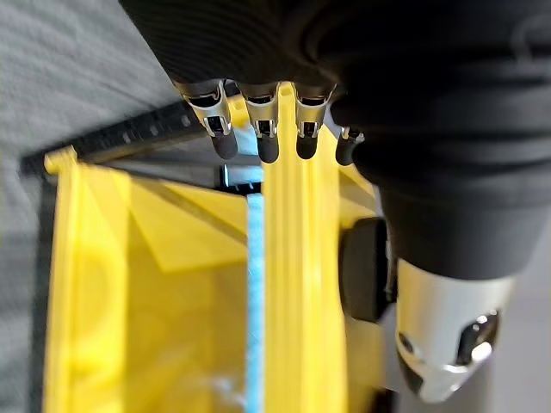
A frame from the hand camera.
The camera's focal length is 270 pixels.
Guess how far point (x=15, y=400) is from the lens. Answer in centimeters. Point (x=15, y=400) sits about 46 cm away.
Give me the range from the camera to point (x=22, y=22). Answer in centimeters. I'd say 46 cm.
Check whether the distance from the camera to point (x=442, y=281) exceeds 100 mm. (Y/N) N
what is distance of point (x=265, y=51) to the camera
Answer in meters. About 0.07 m from the camera.
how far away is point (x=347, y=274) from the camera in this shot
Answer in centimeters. That's 29 cm.
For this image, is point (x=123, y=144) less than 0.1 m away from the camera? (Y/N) N
